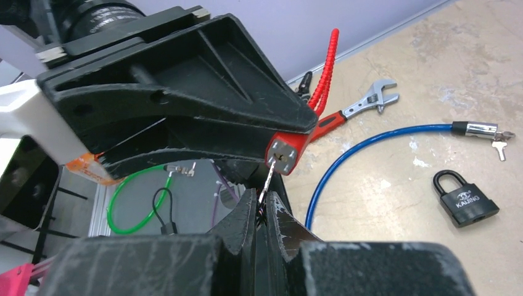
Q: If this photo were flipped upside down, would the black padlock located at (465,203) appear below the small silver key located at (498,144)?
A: no
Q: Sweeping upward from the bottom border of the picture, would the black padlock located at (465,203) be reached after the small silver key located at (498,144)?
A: no
